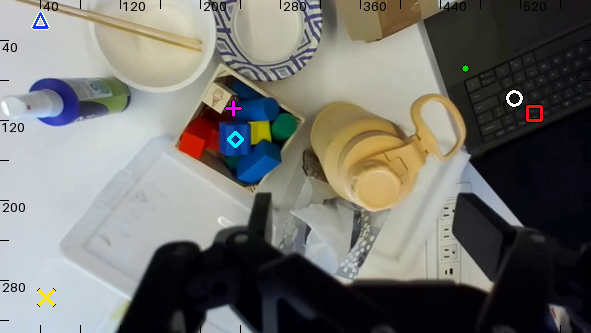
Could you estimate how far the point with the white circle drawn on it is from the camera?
Approximately 534 millimeters
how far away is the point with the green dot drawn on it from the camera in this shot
Approximately 516 millimeters
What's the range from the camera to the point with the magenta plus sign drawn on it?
Approximately 473 millimeters
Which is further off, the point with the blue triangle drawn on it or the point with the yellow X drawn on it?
The point with the yellow X drawn on it
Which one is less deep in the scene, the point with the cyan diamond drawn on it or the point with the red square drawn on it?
The point with the cyan diamond drawn on it
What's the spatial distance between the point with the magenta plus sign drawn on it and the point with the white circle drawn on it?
Approximately 436 millimeters
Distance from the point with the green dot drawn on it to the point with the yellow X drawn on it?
Approximately 791 millimeters
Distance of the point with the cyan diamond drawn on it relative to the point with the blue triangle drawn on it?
Approximately 322 millimeters
